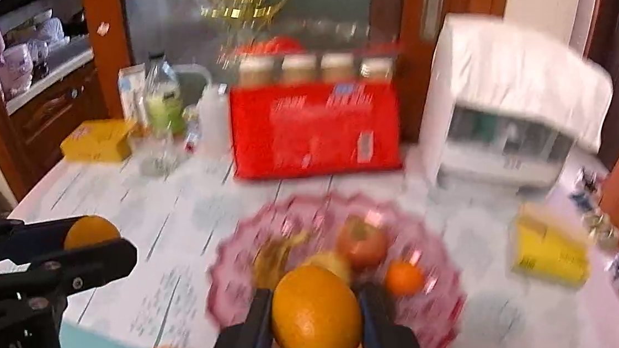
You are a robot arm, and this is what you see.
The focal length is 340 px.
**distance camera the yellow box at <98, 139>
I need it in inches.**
Somewhere near 23.5 in.

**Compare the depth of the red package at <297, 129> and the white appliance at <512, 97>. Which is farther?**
The red package is farther.

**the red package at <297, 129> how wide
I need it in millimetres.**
About 148 mm across.

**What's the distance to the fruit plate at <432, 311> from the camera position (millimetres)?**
Its depth is about 341 mm.

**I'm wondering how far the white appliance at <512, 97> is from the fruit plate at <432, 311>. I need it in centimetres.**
The distance is about 29.9 cm.

